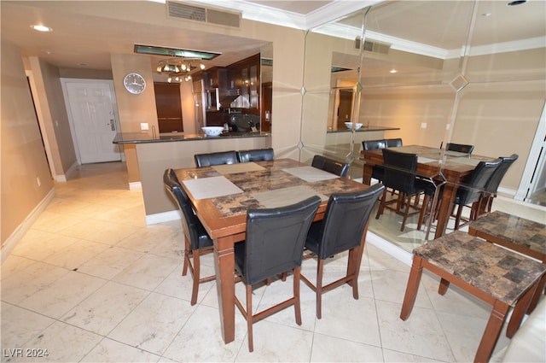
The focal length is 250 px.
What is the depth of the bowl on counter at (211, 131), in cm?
335.0
